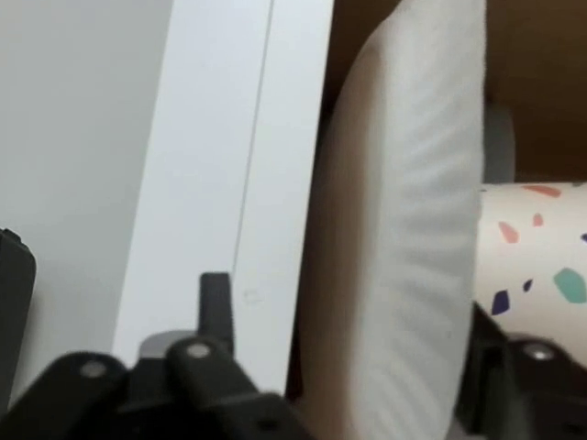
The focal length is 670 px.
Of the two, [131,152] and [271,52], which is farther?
[131,152]

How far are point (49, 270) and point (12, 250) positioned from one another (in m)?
0.079

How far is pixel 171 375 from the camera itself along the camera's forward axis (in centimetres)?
11.7

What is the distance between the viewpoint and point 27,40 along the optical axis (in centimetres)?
58.9

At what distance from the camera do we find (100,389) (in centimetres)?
10.6

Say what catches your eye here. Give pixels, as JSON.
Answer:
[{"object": "paper towel", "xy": [417, 207]}, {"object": "cup", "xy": [583, 272]}]

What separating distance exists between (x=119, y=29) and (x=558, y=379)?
54.9 centimetres

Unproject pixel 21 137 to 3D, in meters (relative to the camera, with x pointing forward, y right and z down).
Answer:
(0.569, -0.239, -0.074)

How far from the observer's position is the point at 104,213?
55.5 centimetres

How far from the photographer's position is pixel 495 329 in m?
0.141

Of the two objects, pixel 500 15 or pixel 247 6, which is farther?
pixel 500 15

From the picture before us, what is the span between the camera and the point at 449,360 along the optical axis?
152 mm

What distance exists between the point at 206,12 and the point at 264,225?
0.232 feet

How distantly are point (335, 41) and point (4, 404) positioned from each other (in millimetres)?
360

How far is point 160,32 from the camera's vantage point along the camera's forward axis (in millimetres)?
593

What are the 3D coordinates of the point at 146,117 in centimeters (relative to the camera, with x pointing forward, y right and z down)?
(57.4, -12.8, -8.9)

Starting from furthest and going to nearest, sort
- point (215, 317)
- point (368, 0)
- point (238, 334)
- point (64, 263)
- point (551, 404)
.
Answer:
point (64, 263) > point (368, 0) > point (238, 334) > point (215, 317) > point (551, 404)

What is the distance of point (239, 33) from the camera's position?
210mm
